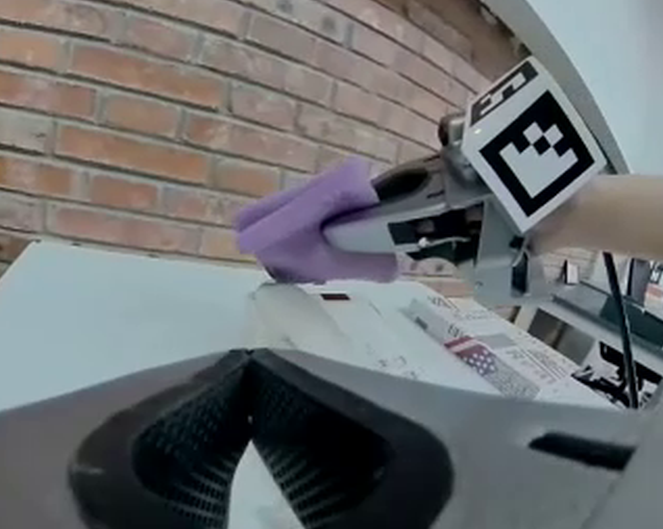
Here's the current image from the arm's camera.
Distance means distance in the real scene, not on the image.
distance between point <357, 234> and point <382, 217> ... 0.025 metres
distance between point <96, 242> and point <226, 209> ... 0.213 metres
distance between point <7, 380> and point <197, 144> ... 0.381 metres
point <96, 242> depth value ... 0.389 metres
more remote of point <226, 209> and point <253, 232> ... point <226, 209>
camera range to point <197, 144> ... 0.414 metres
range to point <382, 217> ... 0.226 metres
